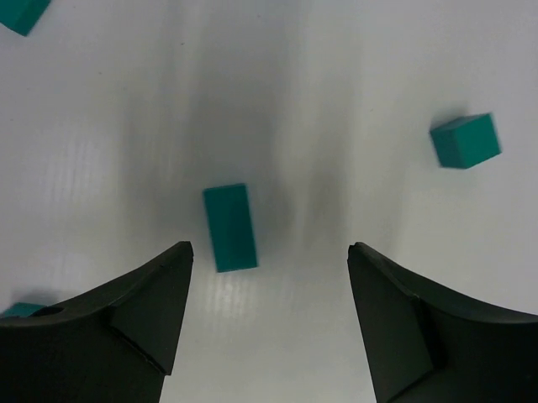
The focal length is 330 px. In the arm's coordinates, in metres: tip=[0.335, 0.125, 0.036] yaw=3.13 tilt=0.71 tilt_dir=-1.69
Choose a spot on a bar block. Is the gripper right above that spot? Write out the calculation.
Bar block: at (230, 227)
Going straight down, the gripper lands at: (261, 227)
Error right in the picture ≈ -0.017 m
Error up in the picture ≈ 0.003 m
Picture right, in the arm's axes = (cos(yaw), sin(yaw)) = (cos(3.13), sin(3.13)) = (-1.000, 0.012)
Picture up, in the arm's axes = (-sin(yaw), cos(yaw)) = (-0.012, -1.000)
Move = error right * picture right + error up * picture up = -0.017 * (-1.000, 0.012) + 0.003 * (-0.012, -1.000) = (0.017, -0.003) m
Goal = tip + move = (0.335, 0.125) + (0.017, -0.003) = (0.352, 0.122) m
Length of the move = sqrt(0.017^2 + (-0.003)^2) = 0.017 m
Lined up (within 0.02 m)? 0.017 < 0.02, so yes
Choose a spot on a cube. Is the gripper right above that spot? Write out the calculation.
Cube: at (466, 139)
Going straight down, the gripper lands at: (261, 227)
Error right in the picture ≈ 0.115 m
Error up in the picture ≈ 0.052 m
Picture right, in the arm's axes = (cos(yaw), sin(yaw)) = (cos(3.13), sin(3.13)) = (-1.000, 0.012)
Picture up, in the arm's axes = (-sin(yaw), cos(yaw)) = (-0.012, -1.000)
Move = error right * picture right + error up * picture up = 0.115 * (-1.000, 0.012) + 0.052 * (-0.012, -1.000) = (-0.116, -0.051) m
Goal = tip + move = (0.335, 0.125) + (-0.116, -0.051) = (0.219, 0.074) m
Length of the move = sqrt((-0.116)^2 + (-0.051)^2) = 0.127 m
Lined up (within 0.02 m)? 0.127 >= 0.02, so no
